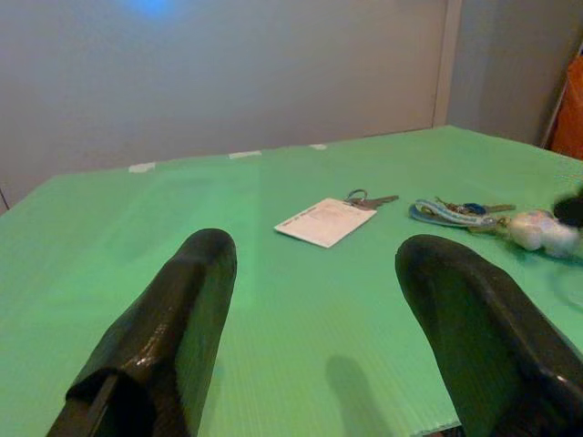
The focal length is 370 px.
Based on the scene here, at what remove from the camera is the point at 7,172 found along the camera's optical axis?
1.935 ft

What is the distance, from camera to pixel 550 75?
90.0 cm

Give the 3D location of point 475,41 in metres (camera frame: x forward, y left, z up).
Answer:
(0.807, -0.392, 0.393)

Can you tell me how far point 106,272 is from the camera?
24.8 centimetres

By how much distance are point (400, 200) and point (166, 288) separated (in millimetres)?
287

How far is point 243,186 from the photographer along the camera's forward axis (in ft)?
1.299

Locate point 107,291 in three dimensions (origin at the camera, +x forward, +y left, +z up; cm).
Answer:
(22.7, 11.6, -4.4)

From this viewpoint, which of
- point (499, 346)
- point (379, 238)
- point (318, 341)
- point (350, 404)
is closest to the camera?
point (499, 346)

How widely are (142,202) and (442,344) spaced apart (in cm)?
34.7

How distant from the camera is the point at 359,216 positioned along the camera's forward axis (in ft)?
0.997

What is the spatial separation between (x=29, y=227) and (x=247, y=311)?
257 millimetres

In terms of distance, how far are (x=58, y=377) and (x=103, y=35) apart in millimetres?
577

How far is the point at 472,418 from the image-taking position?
0.232 feet

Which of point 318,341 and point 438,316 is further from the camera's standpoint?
point 318,341

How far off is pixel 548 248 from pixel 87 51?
0.654 m

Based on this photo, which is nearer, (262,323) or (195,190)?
(262,323)

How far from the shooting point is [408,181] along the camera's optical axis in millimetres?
374

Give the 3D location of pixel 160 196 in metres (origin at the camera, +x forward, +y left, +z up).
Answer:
(0.384, 0.140, 0.025)

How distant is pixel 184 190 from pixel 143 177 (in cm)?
9.6

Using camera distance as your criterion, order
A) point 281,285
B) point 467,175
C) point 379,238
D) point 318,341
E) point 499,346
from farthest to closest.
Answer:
1. point 467,175
2. point 379,238
3. point 281,285
4. point 318,341
5. point 499,346

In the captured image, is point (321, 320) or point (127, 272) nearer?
point (321, 320)

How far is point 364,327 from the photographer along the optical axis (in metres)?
0.185

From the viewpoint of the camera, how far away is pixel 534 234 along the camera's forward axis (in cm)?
23.1
